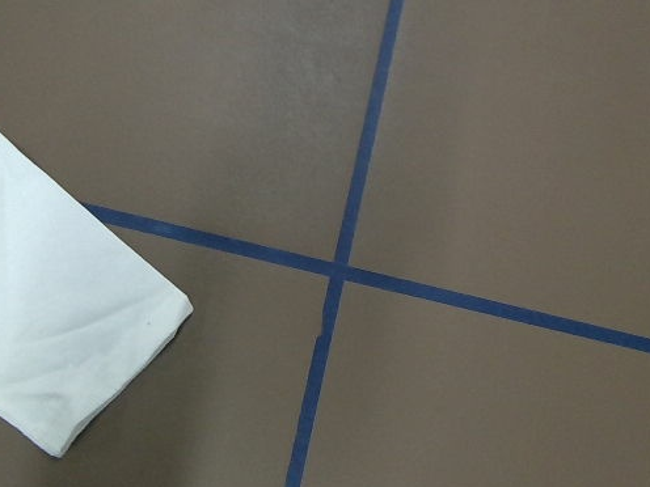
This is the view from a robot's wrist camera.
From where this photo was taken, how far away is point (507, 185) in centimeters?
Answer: 43.7
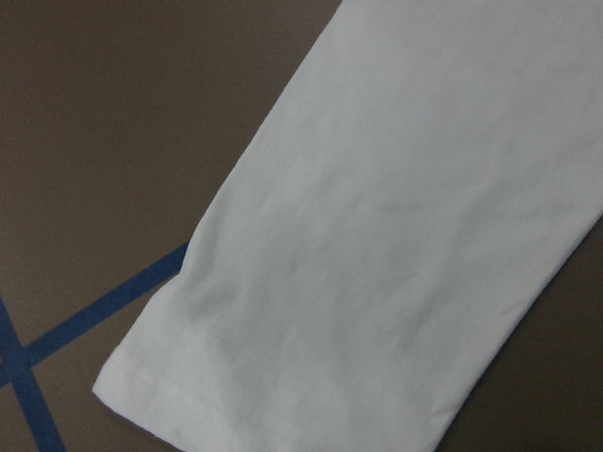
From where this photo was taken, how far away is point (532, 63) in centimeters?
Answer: 20.9
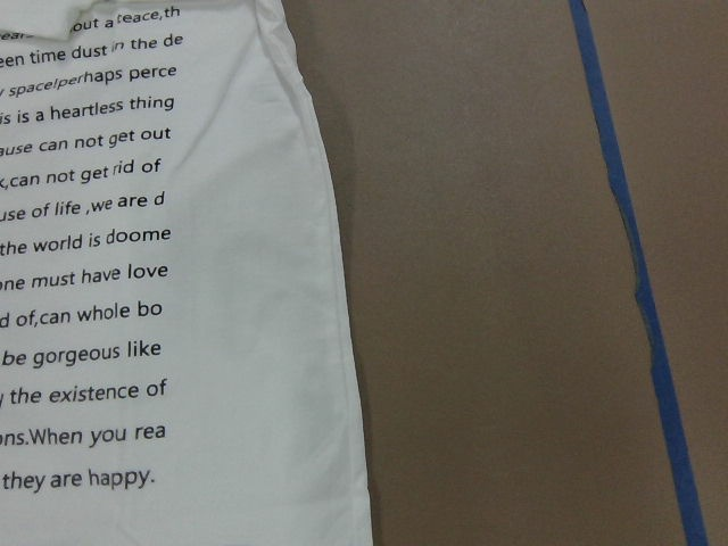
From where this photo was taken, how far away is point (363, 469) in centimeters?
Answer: 26.7
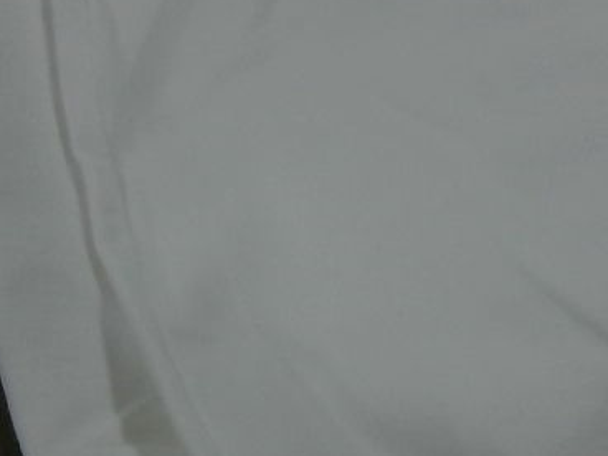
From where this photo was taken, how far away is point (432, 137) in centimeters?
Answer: 24.6
